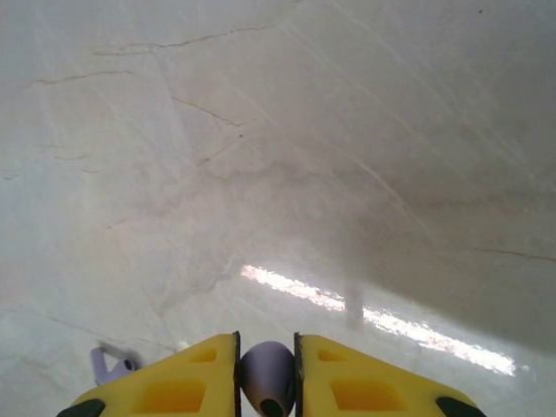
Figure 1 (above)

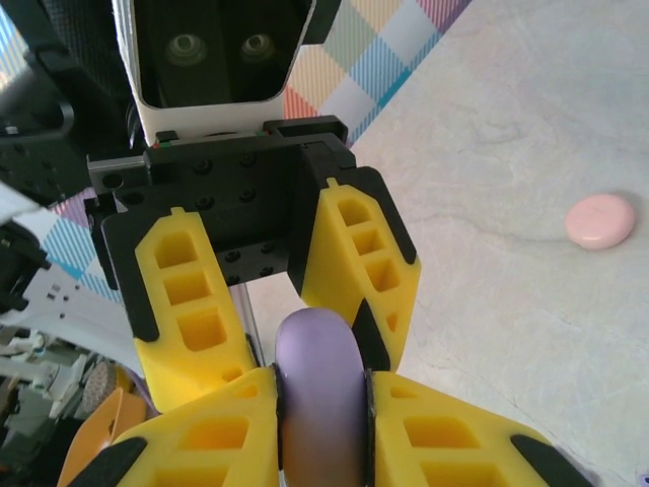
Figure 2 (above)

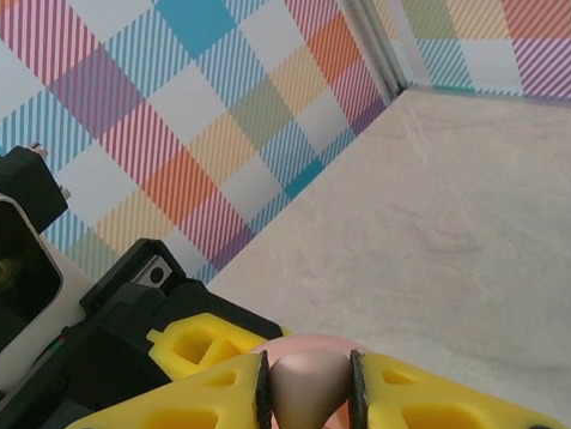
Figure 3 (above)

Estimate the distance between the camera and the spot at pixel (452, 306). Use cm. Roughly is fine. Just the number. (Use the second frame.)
41
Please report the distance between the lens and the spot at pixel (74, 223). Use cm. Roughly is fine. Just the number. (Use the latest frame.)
64
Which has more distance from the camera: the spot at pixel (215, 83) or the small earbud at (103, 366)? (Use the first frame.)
small earbud at (103, 366)
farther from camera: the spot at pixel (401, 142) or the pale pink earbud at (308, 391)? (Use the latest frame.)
spot at pixel (401, 142)
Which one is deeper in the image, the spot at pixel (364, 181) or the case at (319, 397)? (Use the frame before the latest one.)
spot at pixel (364, 181)
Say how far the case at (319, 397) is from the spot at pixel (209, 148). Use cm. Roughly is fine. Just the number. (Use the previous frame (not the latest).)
9
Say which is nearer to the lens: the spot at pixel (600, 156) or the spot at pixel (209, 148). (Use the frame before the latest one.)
spot at pixel (209, 148)
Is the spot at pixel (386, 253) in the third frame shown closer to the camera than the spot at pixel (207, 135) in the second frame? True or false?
False.
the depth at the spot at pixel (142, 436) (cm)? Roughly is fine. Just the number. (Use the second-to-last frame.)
6
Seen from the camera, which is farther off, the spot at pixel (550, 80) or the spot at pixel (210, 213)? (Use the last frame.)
spot at pixel (210, 213)
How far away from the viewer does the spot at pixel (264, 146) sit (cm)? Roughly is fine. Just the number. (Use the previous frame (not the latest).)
14
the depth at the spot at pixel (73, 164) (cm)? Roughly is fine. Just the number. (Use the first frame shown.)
16
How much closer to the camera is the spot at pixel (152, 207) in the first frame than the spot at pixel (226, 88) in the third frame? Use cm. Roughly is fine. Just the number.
56
